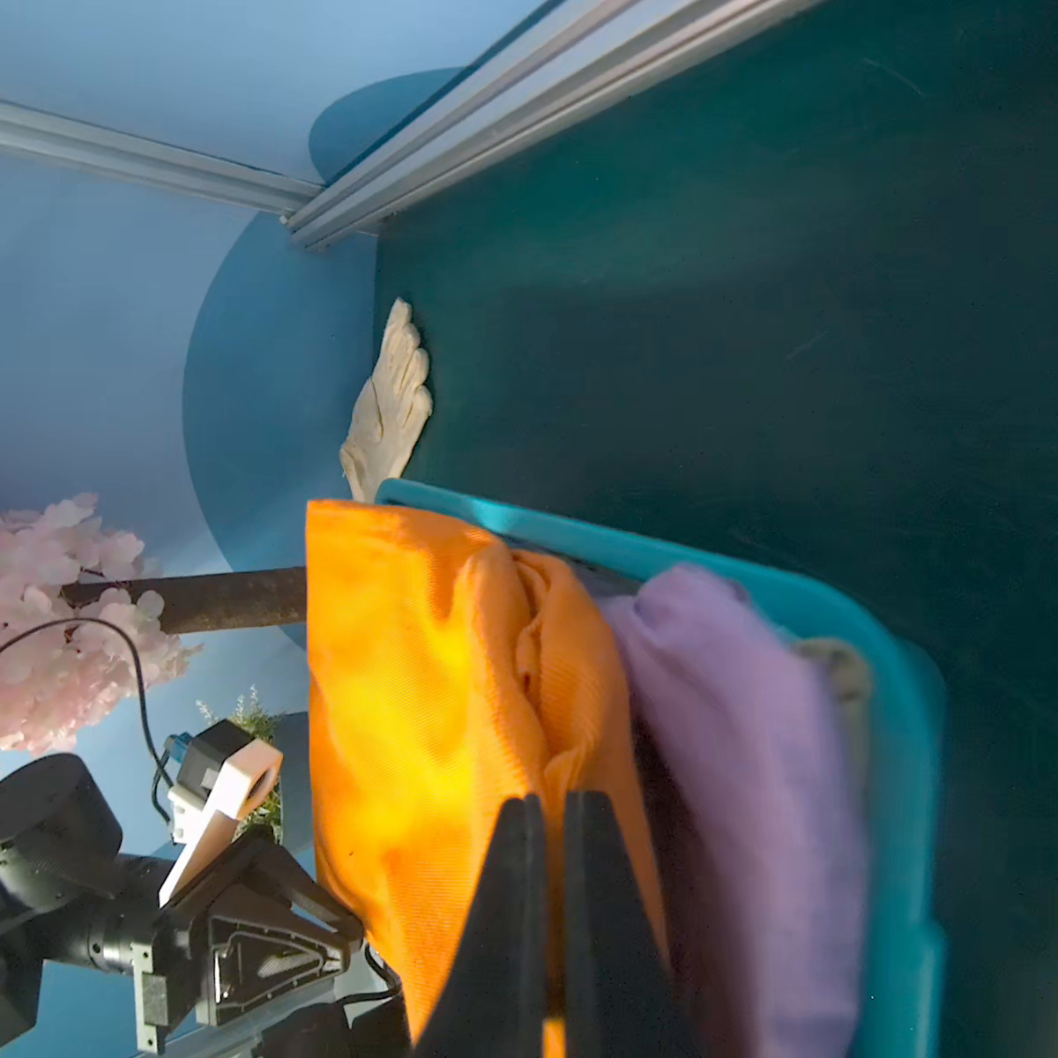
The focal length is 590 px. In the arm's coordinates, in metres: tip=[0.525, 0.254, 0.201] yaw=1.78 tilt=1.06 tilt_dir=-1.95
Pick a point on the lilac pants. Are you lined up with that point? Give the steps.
Lilac pants: at (738, 731)
Going straight down, the gripper lands at: (741, 778)
Gap right in the image ~ -0.001 m
Gap up in the image ~ 0.008 m
Image right, in the arm's axes = (cos(yaw), sin(yaw)) = (cos(1.78), sin(1.78)) = (-0.208, 0.978)
Image up, in the arm's axes = (-sin(yaw), cos(yaw)) = (-0.978, -0.208)
Move = gap right * image right + gap up * image up = -0.001 * (-0.208, 0.978) + 0.008 * (-0.978, -0.208) = (-0.008, -0.003) m
Target = tip + move = (0.525, 0.254) + (-0.008, -0.003) = (0.517, 0.251) m
Distance to move = sqrt((-0.008)**2 + (-0.003)**2) = 0.009 m
Lined up (within 0.02 m)? 0.009 < 0.02, so yes
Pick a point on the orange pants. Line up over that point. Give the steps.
Orange pants: at (413, 713)
Going straight down, the gripper lands at: (741, 778)
Gap right in the image ~ -0.183 m
Gap up in the image ~ -0.030 m (measured parallel to the ground, though from here the point appears above the landing spot)
Image right, in the arm's axes = (cos(yaw), sin(yaw)) = (cos(1.78), sin(1.78)) = (-0.208, 0.978)
Image up, in the arm's axes = (-sin(yaw), cos(yaw)) = (-0.978, -0.208)
Move = gap right * image right + gap up * image up = -0.183 * (-0.208, 0.978) + (-0.030) * (-0.978, -0.208) = (0.067, -0.173) m
Target = tip + move = (0.525, 0.254) + (0.067, -0.173) = (0.592, 0.081) m
Distance to move = sqrt(0.067**2 + (-0.173)**2) = 0.186 m
Lined up before the move (within 0.02 m)? 0.186 >= 0.02, so no
